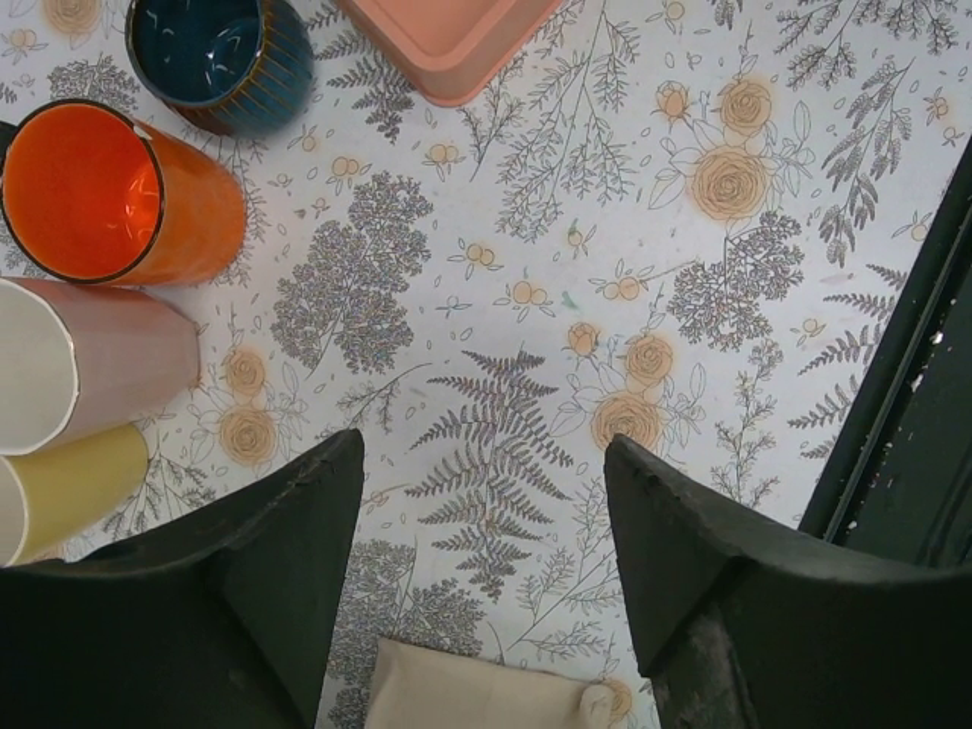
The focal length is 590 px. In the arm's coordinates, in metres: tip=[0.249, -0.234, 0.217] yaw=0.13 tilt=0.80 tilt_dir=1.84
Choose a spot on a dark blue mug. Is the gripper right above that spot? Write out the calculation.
Dark blue mug: at (228, 64)
Where the gripper would land: (529, 378)
Error right in the picture ≈ -0.183 m
Error up in the picture ≈ 0.183 m
Picture right, in the arm's axes = (cos(yaw), sin(yaw)) = (cos(0.13), sin(0.13)) = (0.992, 0.130)
Picture up, in the arm's axes = (-sin(yaw), cos(yaw)) = (-0.130, 0.992)
Move = error right × picture right + error up × picture up = -0.183 × (0.992, 0.130) + 0.183 × (-0.130, 0.992) = (-0.205, 0.158) m
New position = tip + move = (0.249, -0.234) + (-0.205, 0.158) = (0.044, -0.076) m
Distance to move = √((-0.205)² + 0.158²) = 0.259 m
Lined up (within 0.02 m)? 0.259 ≥ 0.02, so no
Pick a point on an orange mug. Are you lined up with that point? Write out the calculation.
Orange mug: at (110, 201)
Where the gripper would land: (529, 378)
Error right in the picture ≈ -0.250 m
Error up in the picture ≈ 0.101 m
Picture right, in the arm's axes = (cos(yaw), sin(yaw)) = (cos(0.13), sin(0.13)) = (0.992, 0.130)
Picture up, in the arm's axes = (-sin(yaw), cos(yaw)) = (-0.130, 0.992)
Move = error right × picture right + error up × picture up = -0.250 × (0.992, 0.130) + 0.101 × (-0.130, 0.992) = (-0.261, 0.068) m
New position = tip + move = (0.249, -0.234) + (-0.261, 0.068) = (-0.012, -0.166) m
Distance to move = √((-0.261)² + 0.068²) = 0.270 m
Lined up (within 0.02 m)? 0.270 ≥ 0.02, so no
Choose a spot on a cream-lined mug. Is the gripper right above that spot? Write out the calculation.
Cream-lined mug: at (93, 357)
Where the gripper would land: (529, 378)
Error right in the picture ≈ -0.198 m
Error up in the picture ≈ 0.013 m
Picture right, in the arm's axes = (cos(yaw), sin(yaw)) = (cos(0.13), sin(0.13)) = (0.992, 0.130)
Picture up, in the arm's axes = (-sin(yaw), cos(yaw)) = (-0.130, 0.992)
Move = error right × picture right + error up × picture up = -0.198 × (0.992, 0.130) + 0.013 × (-0.130, 0.992) = (-0.198, -0.013) m
New position = tip + move = (0.249, -0.234) + (-0.198, -0.013) = (0.051, -0.247) m
Distance to move = √((-0.198)² + (-0.013)²) = 0.198 m
Lined up (within 0.02 m)? 0.198 ≥ 0.02, so no
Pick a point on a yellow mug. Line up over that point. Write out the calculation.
Yellow mug: at (58, 489)
Where the gripper would land: (529, 378)
Error right in the picture ≈ -0.241 m
Error up in the picture ≈ -0.058 m
Picture right, in the arm's axes = (cos(yaw), sin(yaw)) = (cos(0.13), sin(0.13)) = (0.992, 0.130)
Picture up, in the arm's axes = (-sin(yaw), cos(yaw)) = (-0.130, 0.992)
Move = error right × picture right + error up × picture up = -0.241 × (0.992, 0.130) + (-0.058) × (-0.130, 0.992) = (-0.232, -0.089) m
New position = tip + move = (0.249, -0.234) + (-0.232, -0.089) = (0.017, -0.323) m
Distance to move = √((-0.232)² + (-0.089)²) = 0.248 m
Lined up before moving (within 0.02 m)? 0.248 ≥ 0.02, so no
